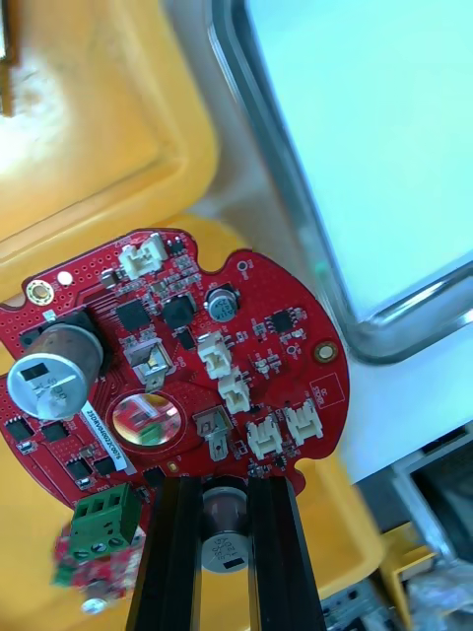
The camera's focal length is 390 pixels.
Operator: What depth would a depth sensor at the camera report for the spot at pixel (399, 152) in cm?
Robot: 24.2
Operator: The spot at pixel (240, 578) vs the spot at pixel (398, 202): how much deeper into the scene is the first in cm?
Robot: 6.4
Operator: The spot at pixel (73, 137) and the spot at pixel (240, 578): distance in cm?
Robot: 34.7
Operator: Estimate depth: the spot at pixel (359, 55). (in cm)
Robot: 21.6
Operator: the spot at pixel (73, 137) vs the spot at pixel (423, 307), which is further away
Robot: spot at pixel (423, 307)
